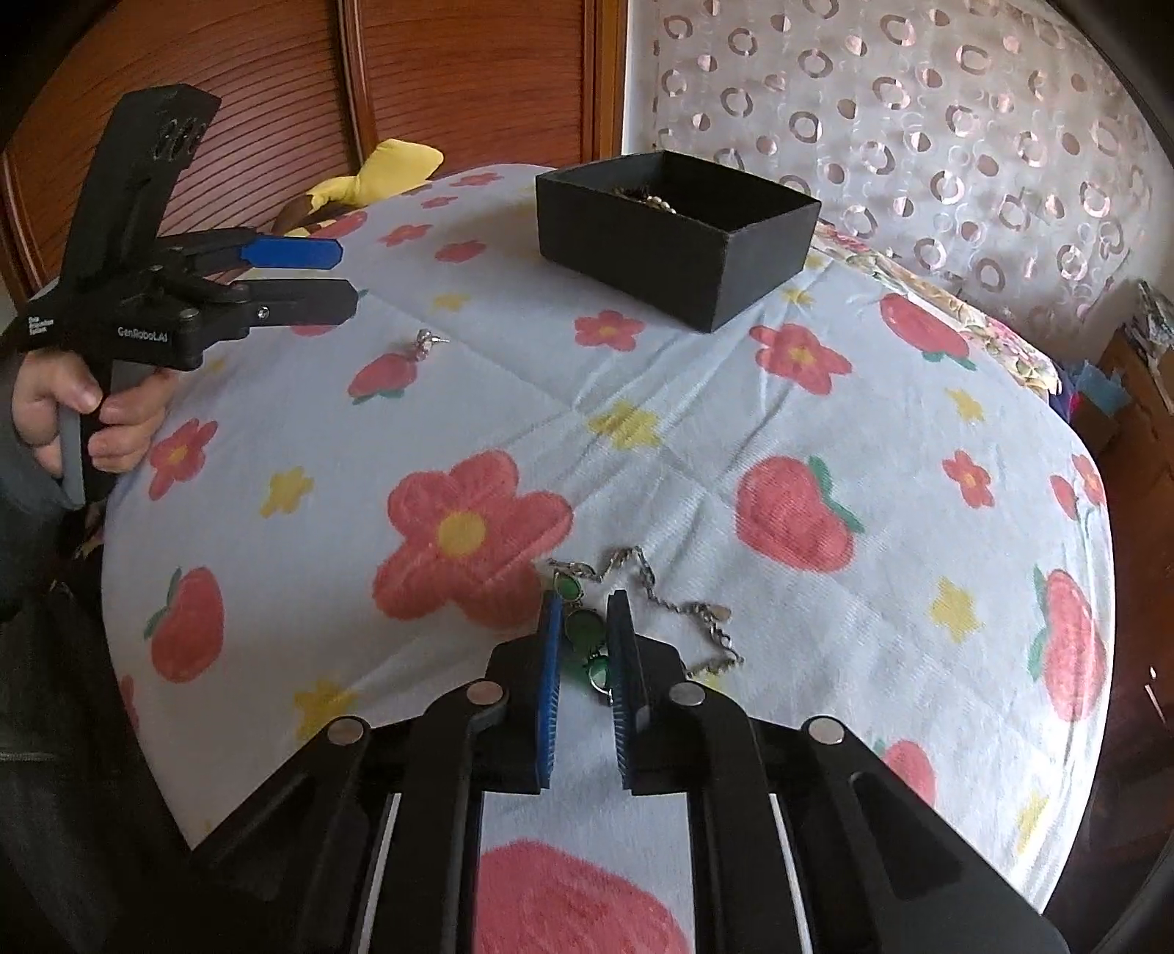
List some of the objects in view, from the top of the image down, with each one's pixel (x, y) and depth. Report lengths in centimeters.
- yellow plush toy: [395, 166], 52.8 cm
- black box: [699, 241], 17.2 cm
- gold jewelry: [710, 616], 12.7 cm

